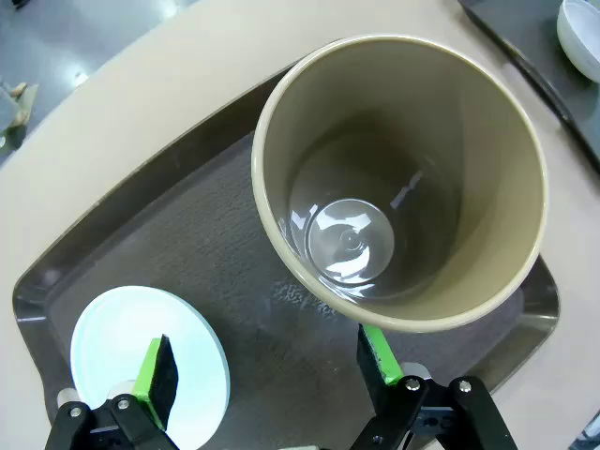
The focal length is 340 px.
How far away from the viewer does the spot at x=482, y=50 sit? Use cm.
It's 27.5 cm away.
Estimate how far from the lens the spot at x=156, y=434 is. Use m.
Somewhere near 0.076 m.
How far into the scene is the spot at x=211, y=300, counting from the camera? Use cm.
About 24.1 cm.
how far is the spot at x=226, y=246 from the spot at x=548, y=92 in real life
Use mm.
Roughly 351 mm in a straight line.
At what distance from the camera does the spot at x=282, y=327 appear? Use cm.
About 23.6 cm.
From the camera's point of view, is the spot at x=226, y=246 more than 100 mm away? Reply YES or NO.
YES.
